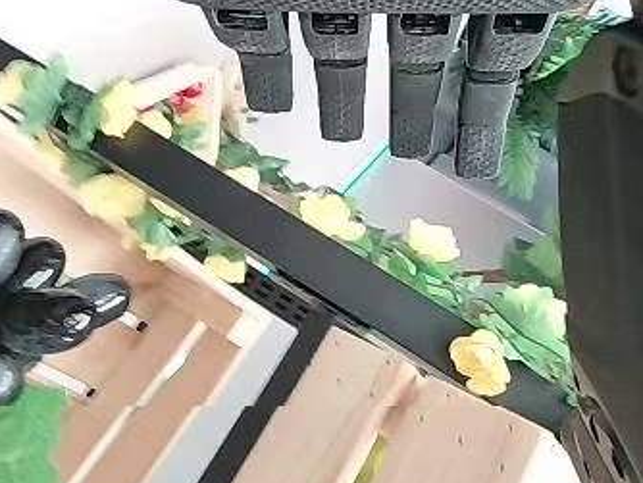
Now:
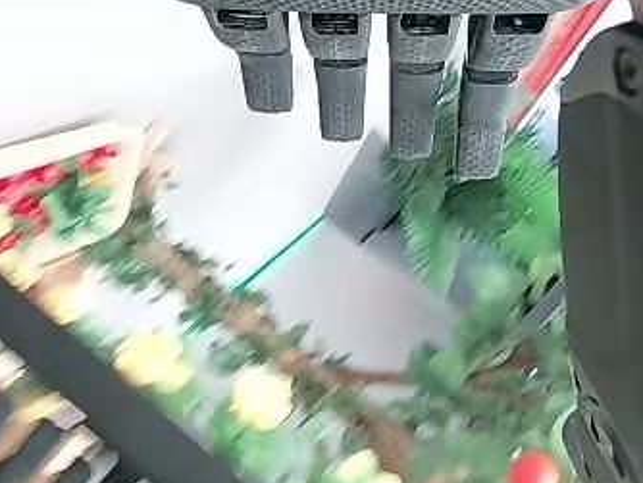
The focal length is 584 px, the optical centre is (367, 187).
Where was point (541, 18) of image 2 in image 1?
on the gripper
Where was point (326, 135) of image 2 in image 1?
on the gripper
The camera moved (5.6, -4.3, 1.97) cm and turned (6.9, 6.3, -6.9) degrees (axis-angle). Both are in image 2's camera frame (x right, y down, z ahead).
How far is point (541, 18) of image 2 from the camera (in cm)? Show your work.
Same point in image 1: it moves with the camera, so can't triangulate
Estimated depth: about 11.2 cm
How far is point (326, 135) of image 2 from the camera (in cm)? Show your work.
Same point in image 1: it moves with the camera, so can't triangulate
Estimated depth: about 19.1 cm
